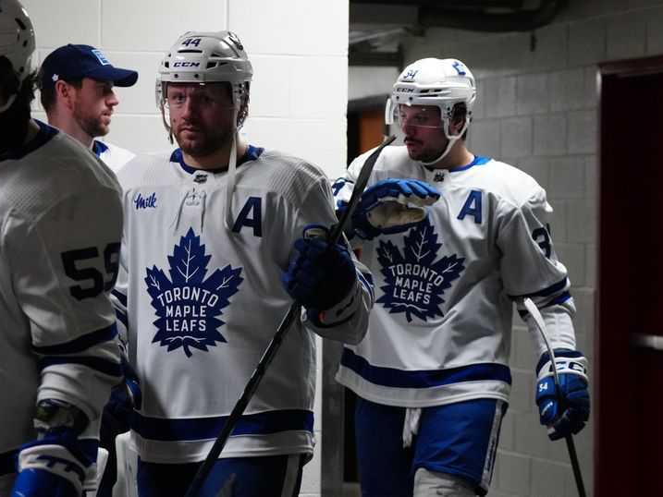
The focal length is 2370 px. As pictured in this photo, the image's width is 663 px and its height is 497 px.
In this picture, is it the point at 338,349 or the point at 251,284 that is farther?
the point at 338,349

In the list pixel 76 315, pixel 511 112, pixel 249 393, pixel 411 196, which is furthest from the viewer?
pixel 511 112

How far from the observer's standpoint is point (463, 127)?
6389 millimetres

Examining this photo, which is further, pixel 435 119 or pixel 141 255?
pixel 435 119

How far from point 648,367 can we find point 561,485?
2.09ft

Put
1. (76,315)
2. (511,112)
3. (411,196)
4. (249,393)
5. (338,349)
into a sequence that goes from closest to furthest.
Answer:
(76,315) → (249,393) → (411,196) → (338,349) → (511,112)

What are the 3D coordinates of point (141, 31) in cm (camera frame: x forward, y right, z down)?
(710, -57, -65)

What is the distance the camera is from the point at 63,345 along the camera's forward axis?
341cm

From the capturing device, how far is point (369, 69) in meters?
11.8

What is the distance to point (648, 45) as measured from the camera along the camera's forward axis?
8874 mm

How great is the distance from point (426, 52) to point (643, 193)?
2.06 meters

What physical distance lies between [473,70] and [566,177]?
43.2 inches

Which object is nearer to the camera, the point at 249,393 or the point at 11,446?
the point at 11,446

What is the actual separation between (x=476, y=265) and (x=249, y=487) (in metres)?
1.58

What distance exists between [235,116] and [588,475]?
4.85m

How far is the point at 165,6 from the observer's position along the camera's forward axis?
281 inches

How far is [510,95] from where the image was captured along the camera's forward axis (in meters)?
10.2

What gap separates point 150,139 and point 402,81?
102 cm

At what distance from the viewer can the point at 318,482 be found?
7.22 meters

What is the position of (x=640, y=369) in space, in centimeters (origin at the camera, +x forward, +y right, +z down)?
(941, 123, 48)

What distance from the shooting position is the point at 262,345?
471 centimetres

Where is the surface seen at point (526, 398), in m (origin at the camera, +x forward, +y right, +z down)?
(9.98, 0.82, 0.63)

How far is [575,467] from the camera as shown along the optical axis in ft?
21.2
